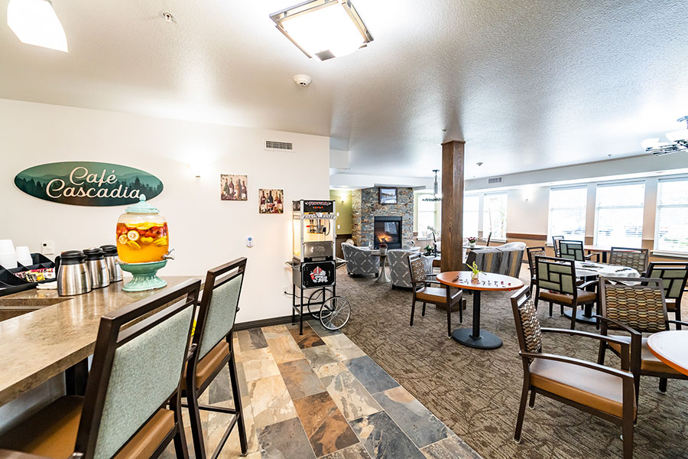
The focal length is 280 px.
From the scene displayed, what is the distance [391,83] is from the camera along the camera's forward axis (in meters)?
2.54

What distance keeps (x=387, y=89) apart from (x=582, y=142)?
13.8ft

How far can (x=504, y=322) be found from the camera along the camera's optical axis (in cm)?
405

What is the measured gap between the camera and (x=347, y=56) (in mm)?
2094

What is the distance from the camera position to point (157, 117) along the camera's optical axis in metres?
3.36

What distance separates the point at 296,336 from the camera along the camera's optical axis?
3584 millimetres

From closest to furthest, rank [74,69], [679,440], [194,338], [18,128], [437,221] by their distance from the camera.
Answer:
[194,338] → [679,440] → [74,69] → [18,128] → [437,221]

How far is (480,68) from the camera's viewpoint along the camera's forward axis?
2314 mm

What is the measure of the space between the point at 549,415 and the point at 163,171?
4.54 m

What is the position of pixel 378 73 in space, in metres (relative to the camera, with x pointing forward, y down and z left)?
(2.36, -1.33, -0.29)

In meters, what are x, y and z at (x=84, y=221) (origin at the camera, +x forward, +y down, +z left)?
(3.10, -0.09, 2.91)

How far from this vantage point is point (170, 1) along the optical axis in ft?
5.10

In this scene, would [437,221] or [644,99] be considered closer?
[644,99]

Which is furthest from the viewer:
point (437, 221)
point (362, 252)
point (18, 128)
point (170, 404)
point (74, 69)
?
point (437, 221)

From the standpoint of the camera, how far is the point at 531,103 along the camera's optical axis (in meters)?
3.05

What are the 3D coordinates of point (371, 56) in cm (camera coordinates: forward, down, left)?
(211, -132, -21)

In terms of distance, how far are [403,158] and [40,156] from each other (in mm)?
5539

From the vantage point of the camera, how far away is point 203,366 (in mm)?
1461

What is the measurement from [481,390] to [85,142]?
15.7 feet

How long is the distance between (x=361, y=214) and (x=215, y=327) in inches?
319

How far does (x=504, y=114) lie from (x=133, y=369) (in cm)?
408

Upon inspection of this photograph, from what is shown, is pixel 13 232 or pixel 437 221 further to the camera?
pixel 437 221

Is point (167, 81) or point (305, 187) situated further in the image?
point (305, 187)
